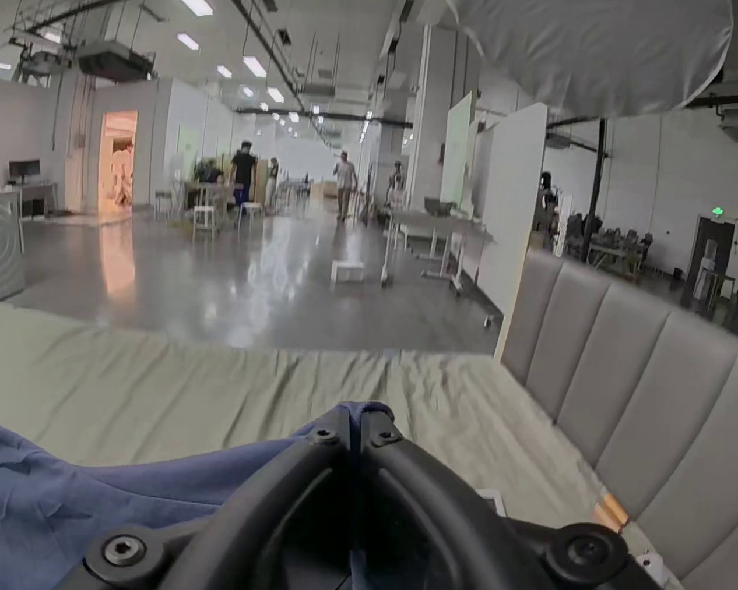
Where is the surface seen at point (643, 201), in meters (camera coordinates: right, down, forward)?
(6.717, -2.126, 6.026)

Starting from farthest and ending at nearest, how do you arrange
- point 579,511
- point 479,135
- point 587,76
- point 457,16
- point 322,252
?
point 322,252
point 479,135
point 457,16
point 587,76
point 579,511

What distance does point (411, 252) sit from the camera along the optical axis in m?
4.884

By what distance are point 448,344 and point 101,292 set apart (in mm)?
2788

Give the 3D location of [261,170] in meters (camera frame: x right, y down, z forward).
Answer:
(-2.179, -2.517, 6.159)

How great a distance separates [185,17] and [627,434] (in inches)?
316.92

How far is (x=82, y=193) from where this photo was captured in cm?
520.4

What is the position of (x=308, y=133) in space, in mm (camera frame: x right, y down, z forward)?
(-1315, -3540, 6619)

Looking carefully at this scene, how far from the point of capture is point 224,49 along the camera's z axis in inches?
214.68

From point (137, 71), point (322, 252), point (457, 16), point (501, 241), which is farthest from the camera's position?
point (137, 71)

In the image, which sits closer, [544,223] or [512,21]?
[512,21]

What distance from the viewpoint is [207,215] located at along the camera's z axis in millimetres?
4415

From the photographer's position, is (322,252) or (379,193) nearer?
(322,252)

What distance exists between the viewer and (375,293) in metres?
2.997

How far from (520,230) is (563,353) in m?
2.022

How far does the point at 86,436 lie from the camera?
0.431 m

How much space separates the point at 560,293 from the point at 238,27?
7.475 metres

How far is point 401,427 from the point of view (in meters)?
0.640

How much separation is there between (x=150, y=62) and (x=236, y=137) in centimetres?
273.1

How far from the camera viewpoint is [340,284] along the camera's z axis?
3.116 m

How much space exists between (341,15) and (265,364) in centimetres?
726.4

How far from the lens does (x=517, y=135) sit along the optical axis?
2500mm

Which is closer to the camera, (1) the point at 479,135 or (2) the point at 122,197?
(1) the point at 479,135
